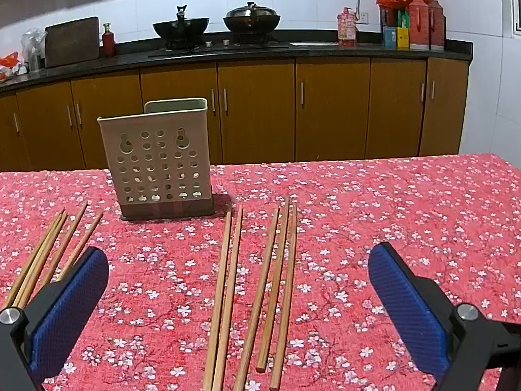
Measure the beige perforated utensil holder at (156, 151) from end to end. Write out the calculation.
Physical span ~ 15.6 cm
Endpoints: (151, 101), (160, 218)
Span in pixels = sqrt((160 - 151)**2 + (218 - 101)**2) = 117 px
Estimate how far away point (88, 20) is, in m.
1.771
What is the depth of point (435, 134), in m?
1.669
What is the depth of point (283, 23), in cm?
191.8
